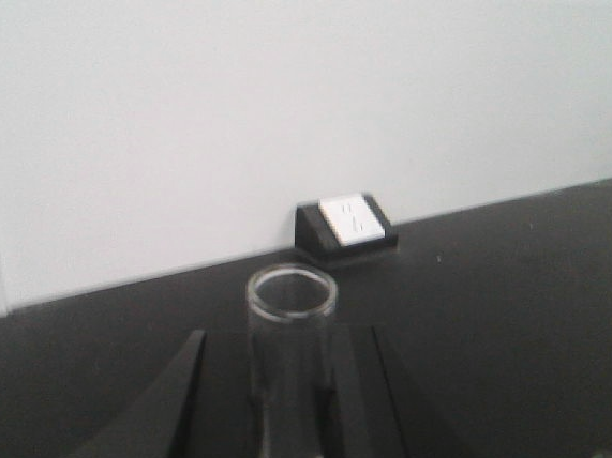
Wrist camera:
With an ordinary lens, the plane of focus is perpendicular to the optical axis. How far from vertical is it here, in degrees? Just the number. 22
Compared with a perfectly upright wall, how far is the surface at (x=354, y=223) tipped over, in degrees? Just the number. 59
